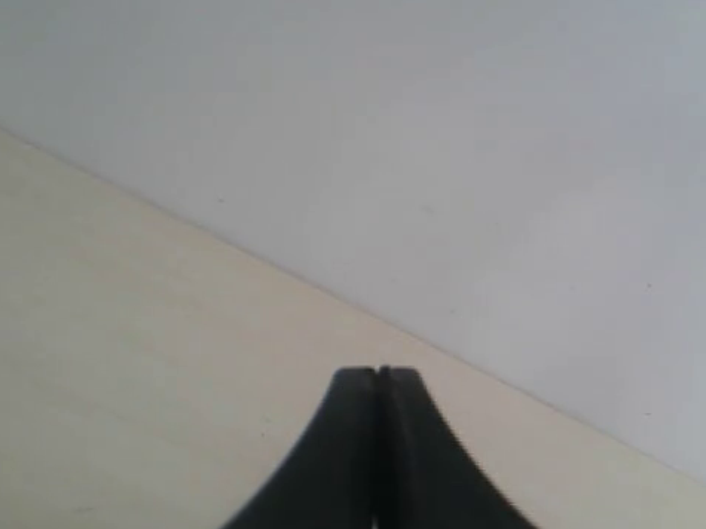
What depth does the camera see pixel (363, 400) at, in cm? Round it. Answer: 10 centimetres.
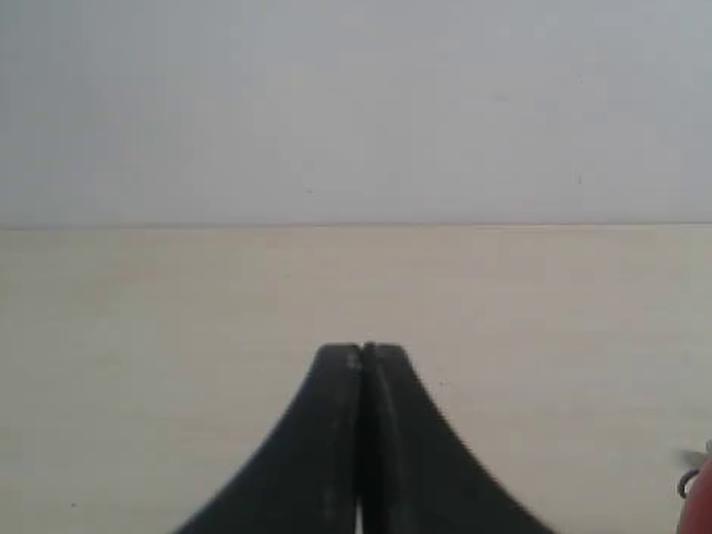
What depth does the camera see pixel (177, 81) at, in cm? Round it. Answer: 62 centimetres.
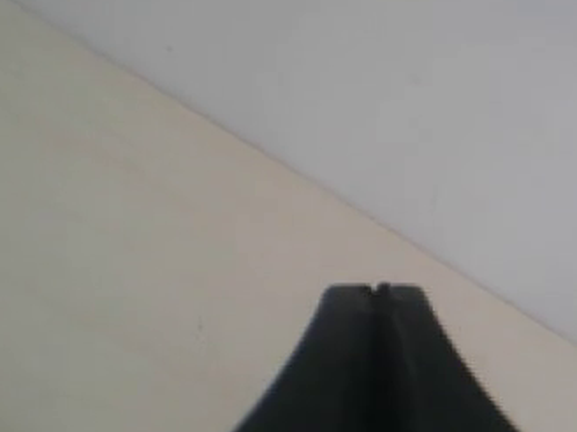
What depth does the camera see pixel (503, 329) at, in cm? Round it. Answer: 73 centimetres.
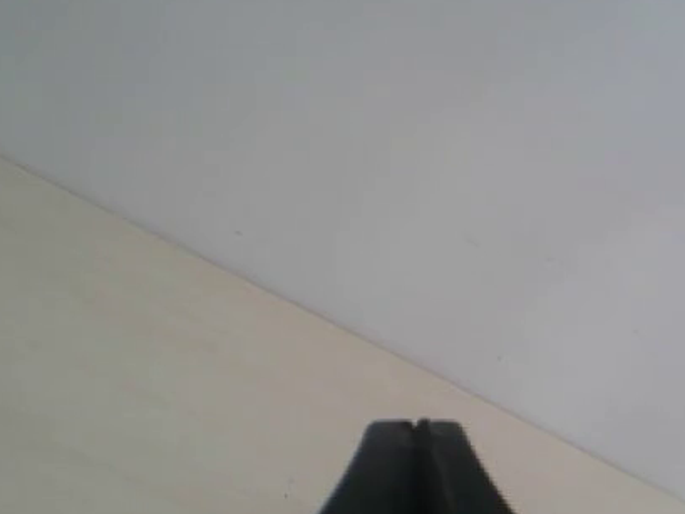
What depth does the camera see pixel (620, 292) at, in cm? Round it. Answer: 69 centimetres.
